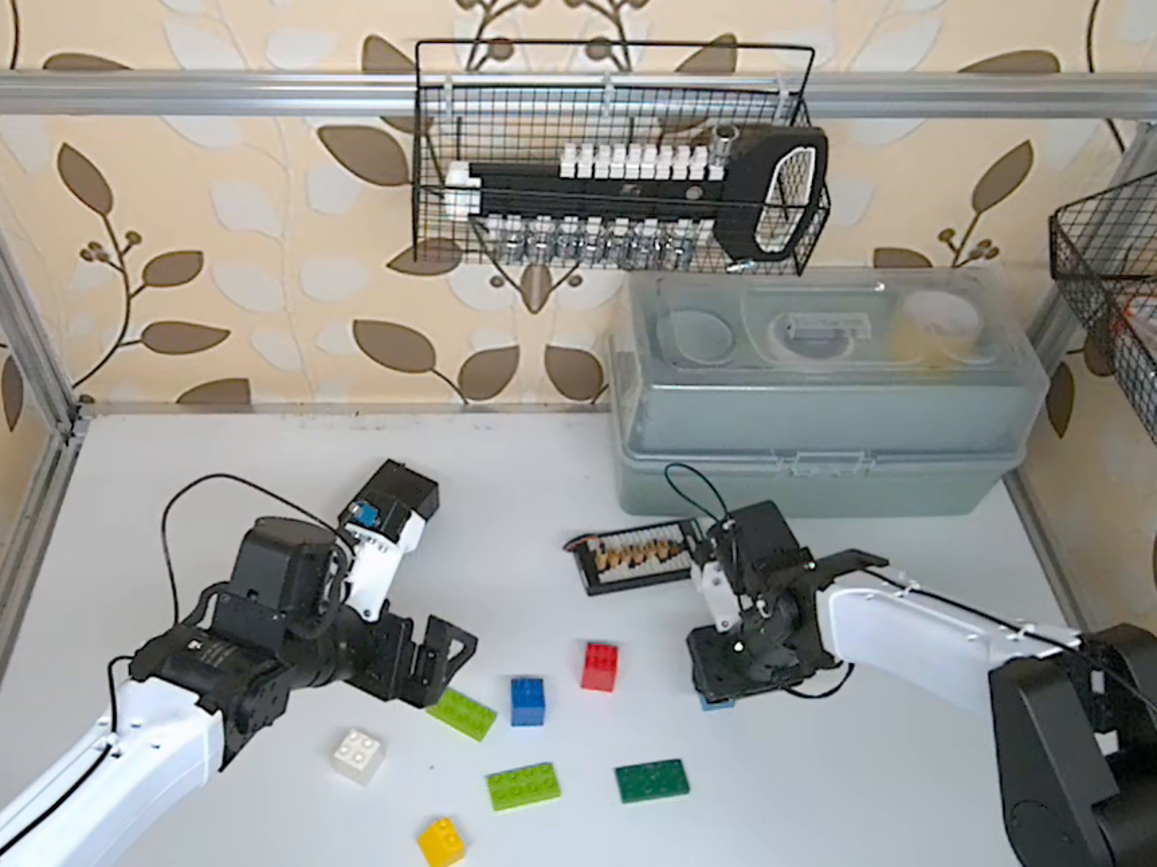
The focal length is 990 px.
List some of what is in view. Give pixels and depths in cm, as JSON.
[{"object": "white lego brick", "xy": [357, 756], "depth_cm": 90.4}, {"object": "yellow lego brick", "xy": [440, 836], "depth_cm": 86.9}, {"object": "lime lego brick", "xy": [522, 787], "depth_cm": 91.6}]
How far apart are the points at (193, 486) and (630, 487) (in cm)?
56.2
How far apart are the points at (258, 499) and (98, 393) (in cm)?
66.1
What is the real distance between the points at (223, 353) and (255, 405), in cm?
10.0
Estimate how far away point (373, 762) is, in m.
0.907
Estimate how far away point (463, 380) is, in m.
1.227
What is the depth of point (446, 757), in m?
0.951
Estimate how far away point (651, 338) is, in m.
1.031
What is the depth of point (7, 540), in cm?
116.6
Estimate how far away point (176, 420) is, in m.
1.242
